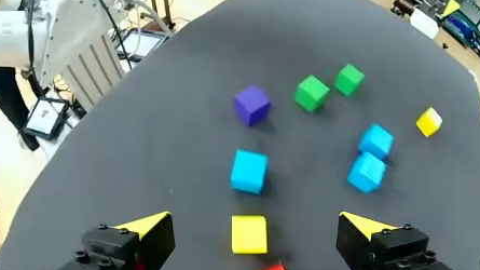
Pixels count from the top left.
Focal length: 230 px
With the gripper opened to 20 millimeters, will the blue cube at (250,164) fit between the fingers? True or false?
False
checking depth order, the green cube at (311,95) or the blue cube at (250,164) nearer the camera? Use a full sentence.
Comparing the green cube at (311,95) and the blue cube at (250,164), the smaller distance from the camera belongs to the blue cube.
Measure the straight-line distance from the blue cube at (250,164) to the green cube at (311,95). Roughly is fine. Use a full sentence.
A straight line from the blue cube at (250,164) to the green cube at (311,95) would be 117 millimeters long.
